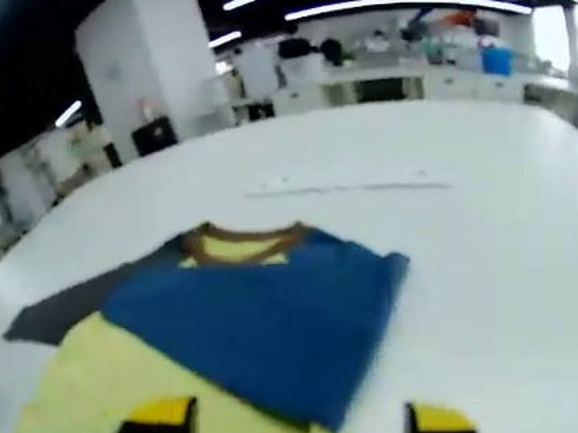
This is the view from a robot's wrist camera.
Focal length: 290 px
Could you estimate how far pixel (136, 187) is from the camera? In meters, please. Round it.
0.77
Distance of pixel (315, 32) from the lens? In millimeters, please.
5429
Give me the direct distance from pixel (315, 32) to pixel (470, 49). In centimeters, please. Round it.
440
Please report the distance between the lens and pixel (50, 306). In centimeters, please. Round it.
34
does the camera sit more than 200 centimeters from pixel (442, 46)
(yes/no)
Yes
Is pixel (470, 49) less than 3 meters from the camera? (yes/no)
Yes
